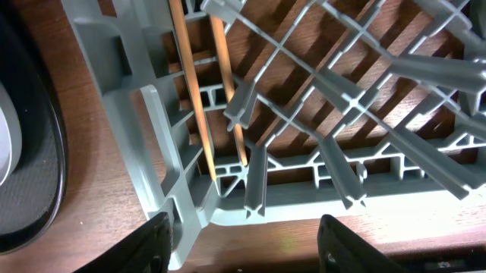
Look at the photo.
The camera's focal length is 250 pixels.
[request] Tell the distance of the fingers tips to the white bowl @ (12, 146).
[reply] 254 mm.
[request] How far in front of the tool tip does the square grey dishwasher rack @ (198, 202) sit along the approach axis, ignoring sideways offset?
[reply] 77 mm.
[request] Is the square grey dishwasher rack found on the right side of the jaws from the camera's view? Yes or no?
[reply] No.
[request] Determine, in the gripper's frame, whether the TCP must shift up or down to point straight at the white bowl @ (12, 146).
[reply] Down.
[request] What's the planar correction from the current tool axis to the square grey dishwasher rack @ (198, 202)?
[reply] Left 32 mm and down 52 mm.
